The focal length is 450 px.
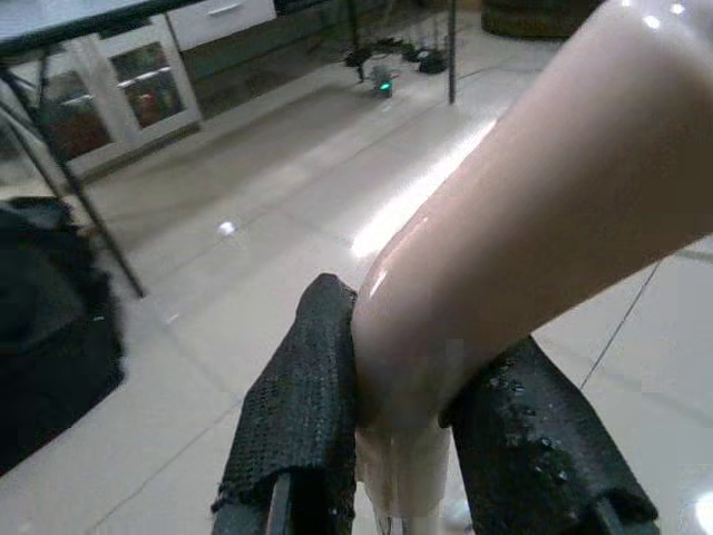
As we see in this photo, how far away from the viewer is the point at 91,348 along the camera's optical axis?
3.114 feet

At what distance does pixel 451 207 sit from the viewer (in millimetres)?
60

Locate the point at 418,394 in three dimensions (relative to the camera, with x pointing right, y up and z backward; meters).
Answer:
(0.009, -0.020, -0.070)

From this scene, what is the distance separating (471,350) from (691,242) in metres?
0.038

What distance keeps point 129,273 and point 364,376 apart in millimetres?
1269

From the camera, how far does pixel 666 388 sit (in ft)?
2.843

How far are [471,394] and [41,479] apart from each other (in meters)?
1.122

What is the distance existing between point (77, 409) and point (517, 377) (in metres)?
1.130

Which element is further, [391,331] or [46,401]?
[46,401]

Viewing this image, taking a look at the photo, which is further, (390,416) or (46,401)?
(46,401)

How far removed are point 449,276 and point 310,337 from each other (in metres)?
0.022

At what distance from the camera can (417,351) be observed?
0.066 meters

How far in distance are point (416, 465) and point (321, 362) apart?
4.0cm

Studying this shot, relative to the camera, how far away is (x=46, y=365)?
2.887 feet

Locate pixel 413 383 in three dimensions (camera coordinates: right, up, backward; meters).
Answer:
(0.008, -0.019, -0.069)

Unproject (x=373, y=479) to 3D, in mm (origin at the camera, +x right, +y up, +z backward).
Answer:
(3, -47, -97)

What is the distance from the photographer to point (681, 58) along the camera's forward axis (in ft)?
0.205

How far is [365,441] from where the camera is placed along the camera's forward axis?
0.082 m

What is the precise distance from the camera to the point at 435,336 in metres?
0.064

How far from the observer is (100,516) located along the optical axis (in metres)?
0.832
